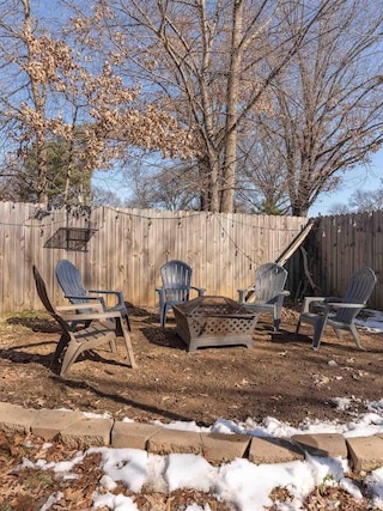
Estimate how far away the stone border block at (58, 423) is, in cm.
196.8
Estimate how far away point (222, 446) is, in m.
1.758
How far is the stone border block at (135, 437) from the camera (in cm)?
184.2
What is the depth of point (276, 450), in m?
1.749
